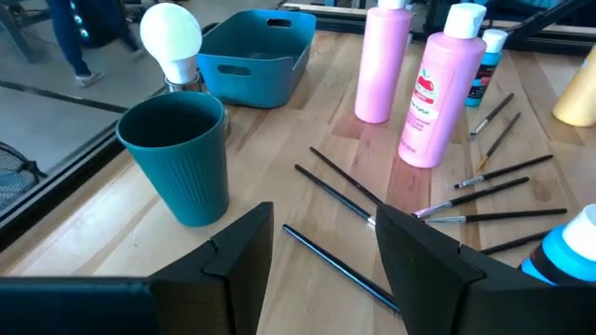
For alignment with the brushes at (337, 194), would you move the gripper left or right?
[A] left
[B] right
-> B
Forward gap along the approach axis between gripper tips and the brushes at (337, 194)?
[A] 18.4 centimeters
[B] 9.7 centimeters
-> A
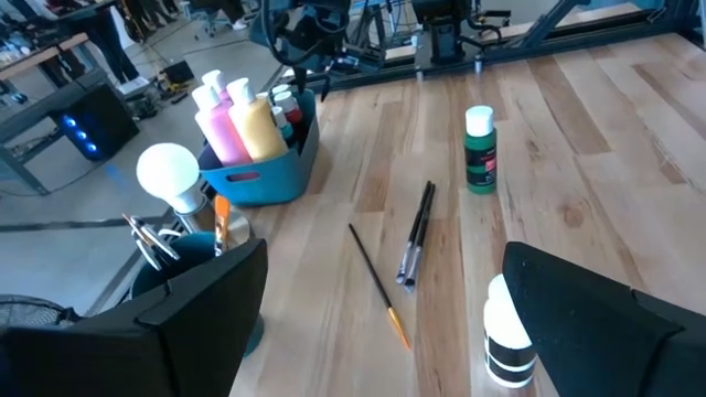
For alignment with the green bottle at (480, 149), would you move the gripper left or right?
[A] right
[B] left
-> A
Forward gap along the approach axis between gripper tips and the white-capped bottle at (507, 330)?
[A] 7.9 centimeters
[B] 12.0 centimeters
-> A
